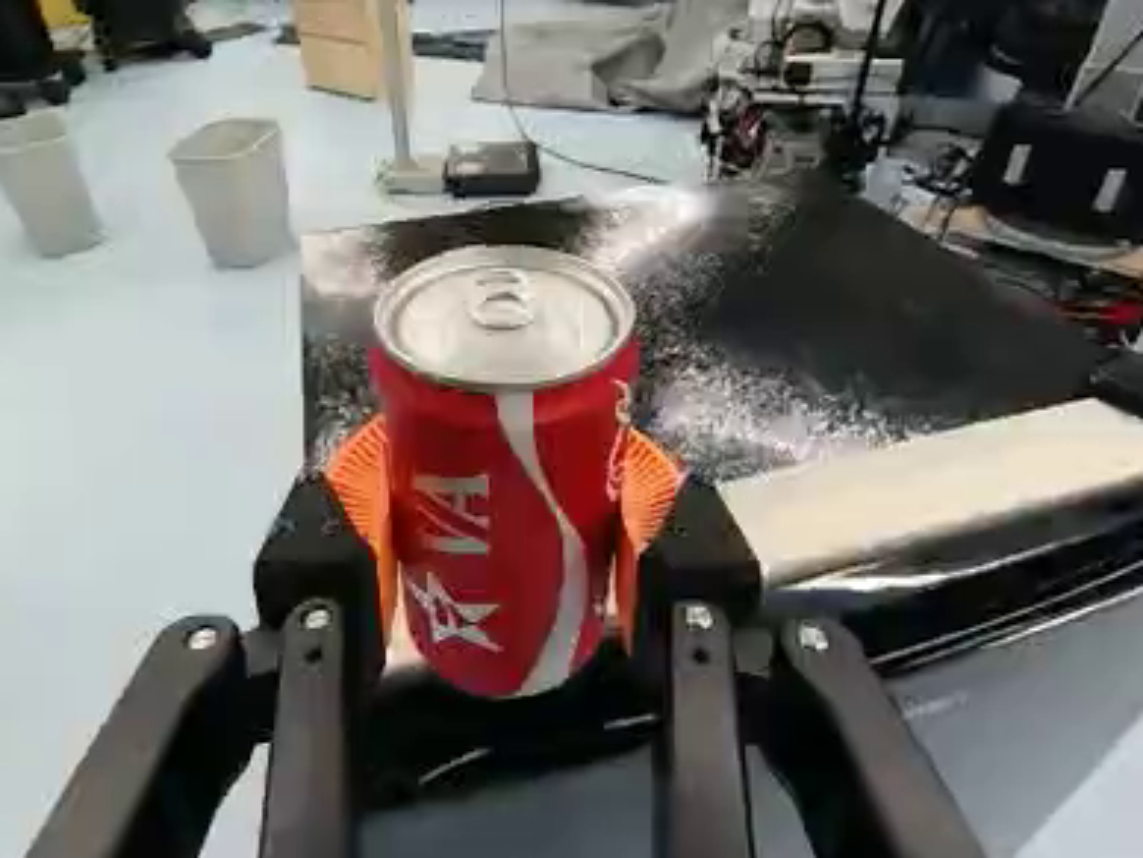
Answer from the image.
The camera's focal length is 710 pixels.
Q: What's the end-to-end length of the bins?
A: 465 mm.
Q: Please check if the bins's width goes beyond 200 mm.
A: Yep.
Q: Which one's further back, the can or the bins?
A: The bins.
